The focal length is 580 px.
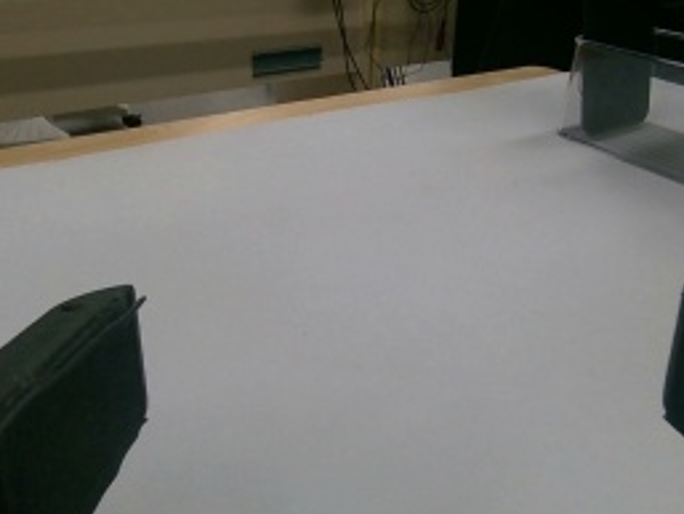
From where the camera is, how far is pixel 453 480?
18.4cm

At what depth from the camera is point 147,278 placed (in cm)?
27.6

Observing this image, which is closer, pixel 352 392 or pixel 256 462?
pixel 256 462

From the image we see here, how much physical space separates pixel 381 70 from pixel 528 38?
48.7 cm

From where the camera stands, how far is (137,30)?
4.412 ft

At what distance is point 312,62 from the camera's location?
5.328 feet

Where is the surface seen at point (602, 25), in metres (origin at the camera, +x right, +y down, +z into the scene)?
(0.189, -0.167, 0.421)

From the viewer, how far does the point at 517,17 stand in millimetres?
1395

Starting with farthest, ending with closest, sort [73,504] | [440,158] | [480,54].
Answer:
[480,54], [440,158], [73,504]

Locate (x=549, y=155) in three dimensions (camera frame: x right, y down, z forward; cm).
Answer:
(15.2, -7.4, 42.6)

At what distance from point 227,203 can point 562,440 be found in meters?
0.226

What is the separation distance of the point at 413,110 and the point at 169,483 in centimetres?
39.6

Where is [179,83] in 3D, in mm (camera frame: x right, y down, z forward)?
(-407, -433, 1460)

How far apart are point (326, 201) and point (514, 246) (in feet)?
0.374

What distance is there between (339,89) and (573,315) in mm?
1542

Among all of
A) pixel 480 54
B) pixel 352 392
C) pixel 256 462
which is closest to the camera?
pixel 256 462

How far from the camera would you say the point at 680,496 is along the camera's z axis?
0.181m

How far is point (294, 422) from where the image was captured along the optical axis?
0.666 feet

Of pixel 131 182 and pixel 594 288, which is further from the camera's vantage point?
pixel 131 182

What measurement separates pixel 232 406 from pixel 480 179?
244 mm

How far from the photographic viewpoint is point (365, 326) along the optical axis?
0.820ft

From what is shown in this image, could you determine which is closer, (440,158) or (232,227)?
(232,227)

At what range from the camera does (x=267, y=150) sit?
417 millimetres
